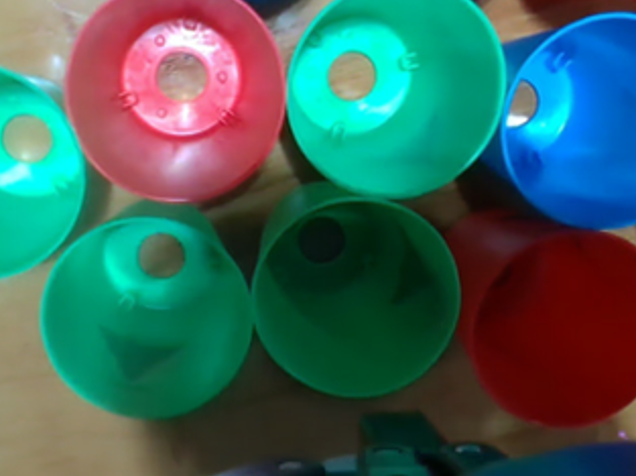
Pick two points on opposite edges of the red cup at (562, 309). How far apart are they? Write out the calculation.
Real size ≈ 7.9 cm
Endpoints: (552, 222), (577, 426)
Size in pixels = √((577 − 552)² + (426 − 222)²) = 206 px
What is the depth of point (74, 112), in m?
0.32
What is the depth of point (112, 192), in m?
0.41
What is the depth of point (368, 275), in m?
0.41
